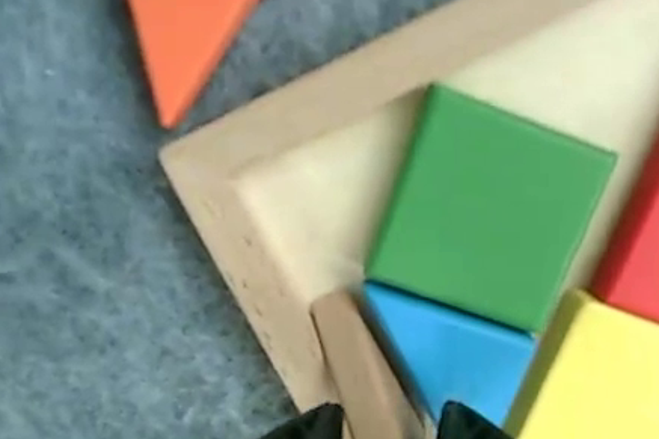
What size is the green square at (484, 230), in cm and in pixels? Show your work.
Actual size ≈ 3.5 cm
Edges: (457, 307), (525, 119)
Size in pixels = sqrt((525 - 457)^2 + (307 - 119)^2) = 200 px
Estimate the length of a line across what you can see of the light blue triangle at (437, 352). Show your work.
Actual size ≈ 2.0 cm
Edges: (420, 404), (452, 309)
Size in pixels = sqrt((452 - 420)^2 + (404 - 309)^2) = 100 px
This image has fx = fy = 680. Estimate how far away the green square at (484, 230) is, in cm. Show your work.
Distance from the camera = focal length * actual size / size in pixels = 680 * 3.5 / 200 = 11.9 cm
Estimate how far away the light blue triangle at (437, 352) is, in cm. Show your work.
Distance from the camera = focal length * actual size / size in pixels = 680 * 2.0 / 100 = 13.6 cm
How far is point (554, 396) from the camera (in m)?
0.131
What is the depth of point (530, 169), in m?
0.117
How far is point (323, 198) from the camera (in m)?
0.124
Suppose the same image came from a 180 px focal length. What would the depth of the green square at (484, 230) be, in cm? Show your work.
Distance from the camera = focal length * actual size / size in pixels = 180 * 3.5 / 200 = 3.1 cm
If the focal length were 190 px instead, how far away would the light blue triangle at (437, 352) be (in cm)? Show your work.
Distance from the camera = focal length * actual size / size in pixels = 190 * 2.0 / 100 = 3.8 cm
